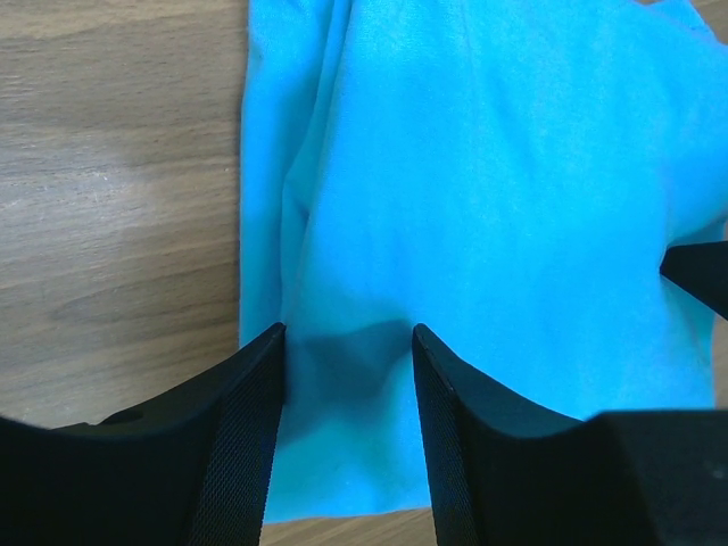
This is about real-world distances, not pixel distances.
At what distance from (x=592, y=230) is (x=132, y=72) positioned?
17.6 cm

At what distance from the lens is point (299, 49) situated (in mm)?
141

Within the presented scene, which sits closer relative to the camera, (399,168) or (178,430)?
(178,430)

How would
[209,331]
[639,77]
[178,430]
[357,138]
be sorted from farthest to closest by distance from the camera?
[639,77] → [209,331] → [357,138] → [178,430]

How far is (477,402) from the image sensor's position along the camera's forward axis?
0.083 meters

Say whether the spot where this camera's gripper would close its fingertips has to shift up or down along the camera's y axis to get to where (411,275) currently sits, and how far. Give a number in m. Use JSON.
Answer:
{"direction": "up", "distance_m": 0.020}

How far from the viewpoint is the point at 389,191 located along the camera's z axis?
5.65 inches

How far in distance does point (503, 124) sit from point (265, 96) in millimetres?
84

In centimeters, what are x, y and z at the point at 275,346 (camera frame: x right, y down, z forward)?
(-2.6, 1.9, 12.7)

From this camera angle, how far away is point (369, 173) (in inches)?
5.51

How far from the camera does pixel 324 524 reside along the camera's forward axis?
191 millimetres

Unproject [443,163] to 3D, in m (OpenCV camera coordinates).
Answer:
(0.026, -0.039, 0.151)

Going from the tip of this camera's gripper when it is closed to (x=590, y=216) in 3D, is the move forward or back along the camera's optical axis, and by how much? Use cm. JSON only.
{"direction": "forward", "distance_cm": 3.2}

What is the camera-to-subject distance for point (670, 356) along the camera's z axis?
0.204 m

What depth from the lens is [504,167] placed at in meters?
0.163

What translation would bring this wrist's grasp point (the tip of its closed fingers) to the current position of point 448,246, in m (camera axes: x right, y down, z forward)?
(0.035, -0.030, 0.006)

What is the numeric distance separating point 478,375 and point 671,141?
16.4cm

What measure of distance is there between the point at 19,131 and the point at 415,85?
11.9 centimetres

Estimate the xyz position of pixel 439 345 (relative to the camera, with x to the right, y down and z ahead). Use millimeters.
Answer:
(20, 18, 122)

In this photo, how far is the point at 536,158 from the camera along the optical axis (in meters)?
0.169

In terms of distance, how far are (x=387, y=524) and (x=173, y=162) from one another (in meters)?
0.177

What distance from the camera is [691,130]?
19.4cm

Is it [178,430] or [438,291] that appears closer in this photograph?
[178,430]

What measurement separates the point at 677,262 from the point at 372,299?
0.463 ft

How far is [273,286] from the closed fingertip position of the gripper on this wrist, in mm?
30

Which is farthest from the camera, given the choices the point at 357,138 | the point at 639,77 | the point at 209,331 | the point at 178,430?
the point at 639,77

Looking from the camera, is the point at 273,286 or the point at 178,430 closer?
the point at 178,430
